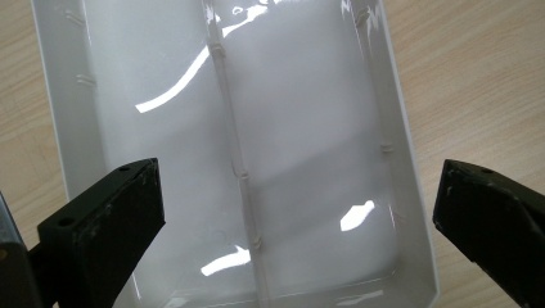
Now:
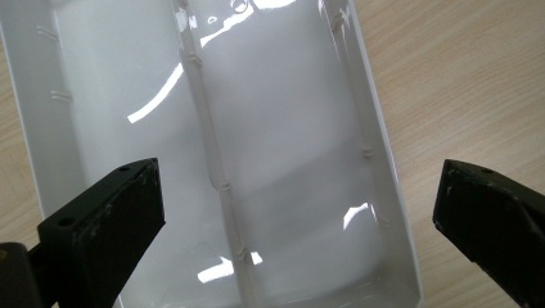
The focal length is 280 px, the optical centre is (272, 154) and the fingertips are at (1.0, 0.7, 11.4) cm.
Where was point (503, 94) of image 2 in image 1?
[526, 95]
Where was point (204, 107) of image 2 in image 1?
[225, 97]
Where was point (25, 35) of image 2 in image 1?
[55, 19]
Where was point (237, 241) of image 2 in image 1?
[253, 230]
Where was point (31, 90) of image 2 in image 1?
[59, 73]
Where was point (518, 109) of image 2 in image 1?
[541, 111]
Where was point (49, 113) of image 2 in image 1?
[74, 96]
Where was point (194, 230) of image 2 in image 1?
[211, 218]
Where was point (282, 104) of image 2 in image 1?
[302, 97]
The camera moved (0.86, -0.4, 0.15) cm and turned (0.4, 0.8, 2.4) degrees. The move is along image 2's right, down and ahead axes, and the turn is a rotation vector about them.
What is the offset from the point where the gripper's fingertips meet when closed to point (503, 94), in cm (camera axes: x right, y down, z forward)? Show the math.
In image 1: (526, 95)
Lens distortion: small
With the camera's turn undone = (526, 95) rotated by (-0.4, -0.8, -2.4) degrees = (516, 87)
Disparity in x = 516 − 503 = 13 px
Pixels from centre = 516 − 272 = 244 px
Depth = (focal length × move right − pixels from centre × move ahead) ÷ disparity = (280 × 0.86 − 244 × 0.15) ÷ 13 = (240.8 − 36.6) ÷ 13 = 204.2 ÷ 13 = 15.7 cm
Right of the camera ≈ 13.1 cm
Down from the camera ≈ -3.4 cm
From the fingertips = (right, down, depth) − fingertips = (13.1, -3.4, 15.7) − (1.0, 0.7, 11.4) = (12.1, -4.1, 4.3) cm
If I closed now, would that point be between the fingertips? no
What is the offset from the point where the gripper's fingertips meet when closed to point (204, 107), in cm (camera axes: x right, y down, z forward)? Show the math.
In image 1: (225, 97)
Lens distortion: small
With the camera's turn undone = (225, 97) rotated by (-0.4, -0.8, -2.4) degrees = (219, 101)
Disparity in x = 219 − 204 = 15 px
Pixels from centre = 219 − 272 = -53 px
Depth = (focal length × move right − pixels from centre × move ahead) ÷ disparity = (280 × 0.86 − (-53) × 0.15) ÷ 15 = (240.8 − (-7.95)) ÷ 15 = 248.75 ÷ 15 = 16.6 cm
Right of the camera = (x − centre x) × depth ÷ focal length = (204 − 272) × 16.6 ÷ 280 = -4.0 cm
Down from the camera = (y − centre y) × depth ÷ focal length = (107 − 154) × 16.6 ÷ 280 = -2.8 cm
From the fingertips = (right, down, depth) − fingertips = (-4.0, -2.8, 16.6) − (1.0, 0.7, 11.4) = (-5.0, -3.5, 5.2) cm
If I closed now, would that point be between the fingertips? no
